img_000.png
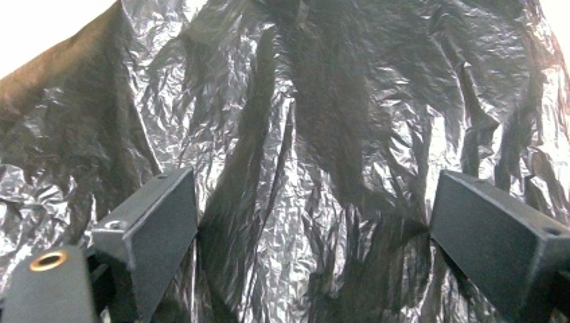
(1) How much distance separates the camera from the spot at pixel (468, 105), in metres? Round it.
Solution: Around 0.13 m.
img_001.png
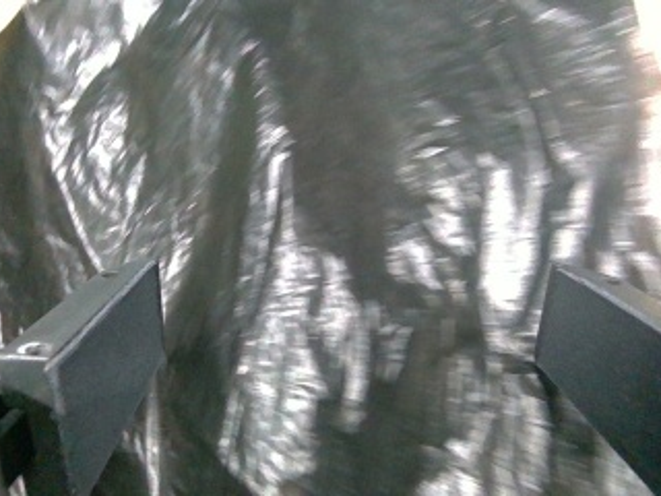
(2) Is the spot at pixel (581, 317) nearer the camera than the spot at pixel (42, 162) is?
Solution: Yes
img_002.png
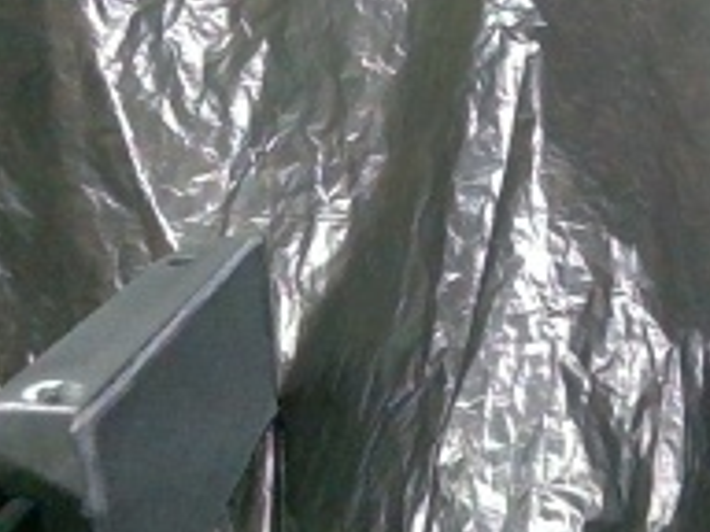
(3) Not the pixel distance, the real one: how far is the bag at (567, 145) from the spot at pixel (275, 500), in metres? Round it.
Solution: I'd say 0.07 m.
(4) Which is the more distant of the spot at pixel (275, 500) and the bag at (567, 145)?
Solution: The bag at (567, 145) is the farther one.
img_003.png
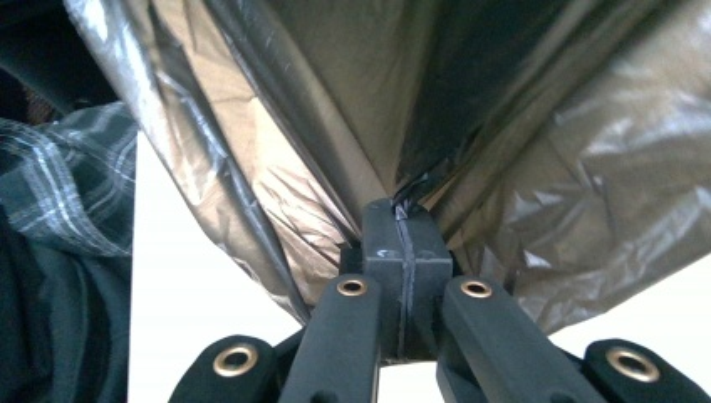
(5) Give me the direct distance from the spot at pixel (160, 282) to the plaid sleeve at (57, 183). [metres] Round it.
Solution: It comes to 0.15 m.
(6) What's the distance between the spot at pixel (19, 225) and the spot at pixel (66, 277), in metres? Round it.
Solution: About 0.05 m.
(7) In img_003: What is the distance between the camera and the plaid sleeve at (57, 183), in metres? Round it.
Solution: 0.24 m from the camera.
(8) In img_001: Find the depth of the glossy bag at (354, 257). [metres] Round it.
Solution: About 0.13 m from the camera.
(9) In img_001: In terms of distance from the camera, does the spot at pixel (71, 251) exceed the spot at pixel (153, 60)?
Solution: No
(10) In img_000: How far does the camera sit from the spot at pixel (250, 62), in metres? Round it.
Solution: About 0.14 m from the camera.
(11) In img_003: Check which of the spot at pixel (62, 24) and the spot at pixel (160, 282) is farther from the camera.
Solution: The spot at pixel (62, 24) is further.
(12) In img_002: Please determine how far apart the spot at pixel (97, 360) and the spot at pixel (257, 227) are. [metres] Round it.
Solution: Close to 0.06 m.
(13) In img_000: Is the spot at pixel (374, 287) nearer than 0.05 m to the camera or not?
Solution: No
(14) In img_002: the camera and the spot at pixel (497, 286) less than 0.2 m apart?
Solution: Yes
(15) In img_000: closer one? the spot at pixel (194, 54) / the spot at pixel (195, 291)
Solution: The spot at pixel (195, 291) is in front.
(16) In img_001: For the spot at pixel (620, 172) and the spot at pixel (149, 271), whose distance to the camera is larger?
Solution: I'd go with the spot at pixel (620, 172).
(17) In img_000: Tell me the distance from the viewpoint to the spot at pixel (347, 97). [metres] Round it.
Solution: 0.14 m or so.
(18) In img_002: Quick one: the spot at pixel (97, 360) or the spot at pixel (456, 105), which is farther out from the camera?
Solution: The spot at pixel (456, 105) is farther.
